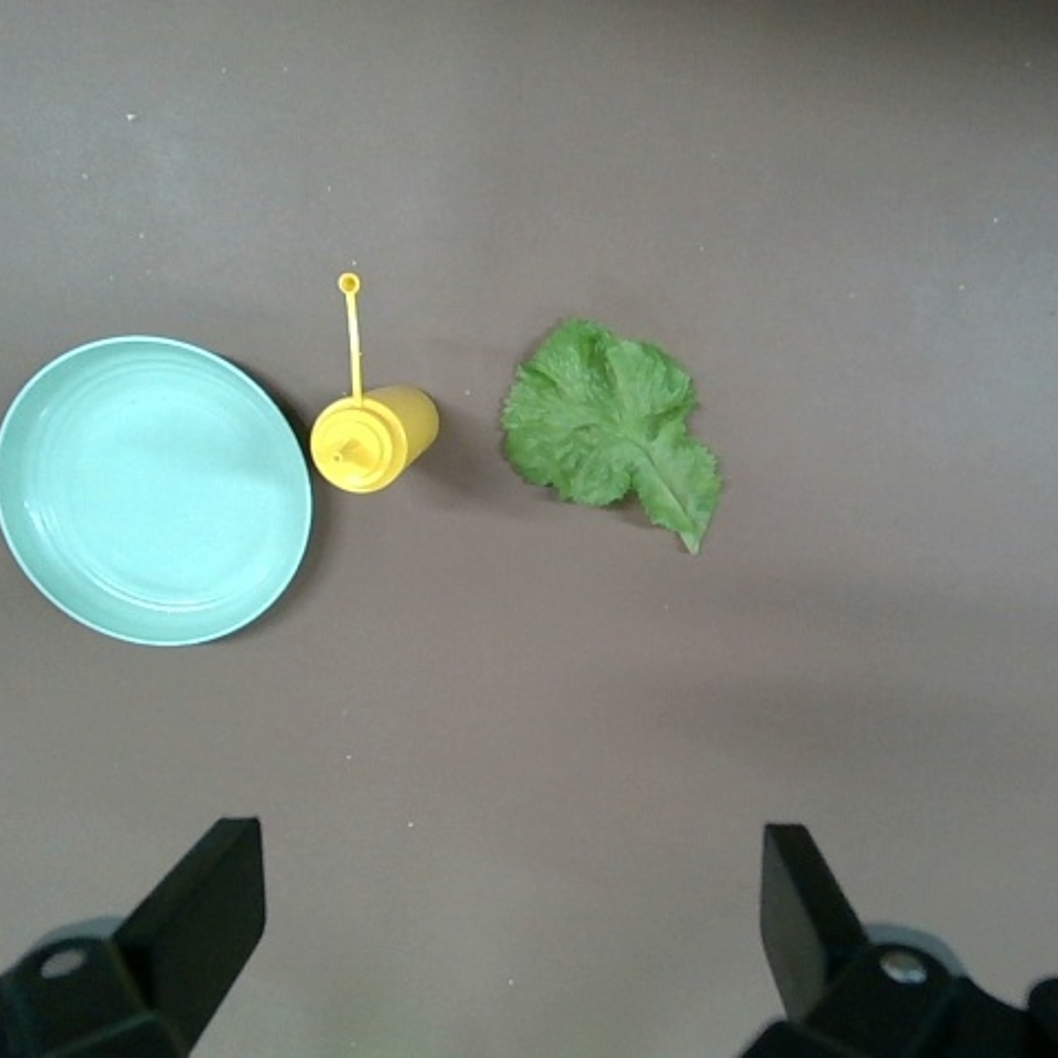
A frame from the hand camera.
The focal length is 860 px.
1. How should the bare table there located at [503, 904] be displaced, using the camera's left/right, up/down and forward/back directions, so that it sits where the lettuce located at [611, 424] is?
75 mm to the right; 342 mm up; 93 mm back
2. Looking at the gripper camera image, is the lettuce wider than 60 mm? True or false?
True
